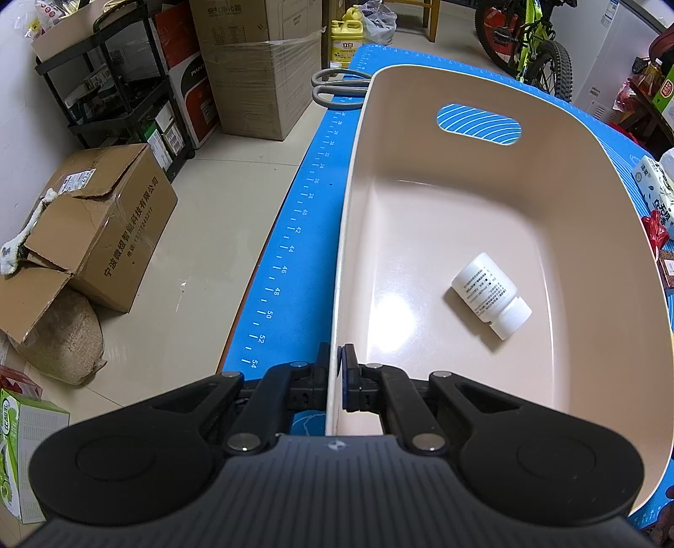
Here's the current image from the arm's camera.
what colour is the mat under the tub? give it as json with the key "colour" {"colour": "blue"}
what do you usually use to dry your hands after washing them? a towel
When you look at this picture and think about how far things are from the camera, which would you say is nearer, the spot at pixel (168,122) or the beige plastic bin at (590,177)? beige plastic bin at (590,177)
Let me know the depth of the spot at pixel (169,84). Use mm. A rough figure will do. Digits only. 701
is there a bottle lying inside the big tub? yes, there is
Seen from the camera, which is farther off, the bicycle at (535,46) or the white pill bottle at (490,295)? bicycle
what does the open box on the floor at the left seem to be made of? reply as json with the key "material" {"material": "cardboard"}
